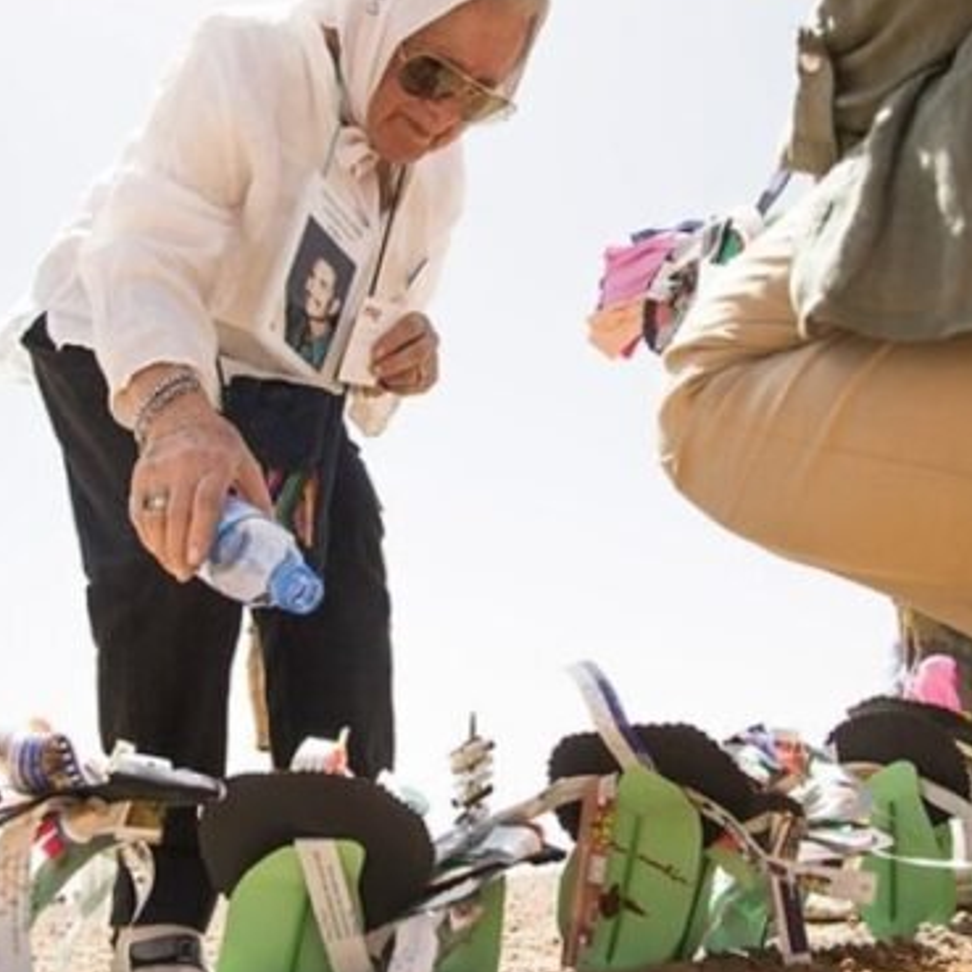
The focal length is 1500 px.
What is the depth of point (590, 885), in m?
1.729
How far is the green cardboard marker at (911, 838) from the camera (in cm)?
220.7
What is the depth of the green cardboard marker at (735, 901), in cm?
194.2
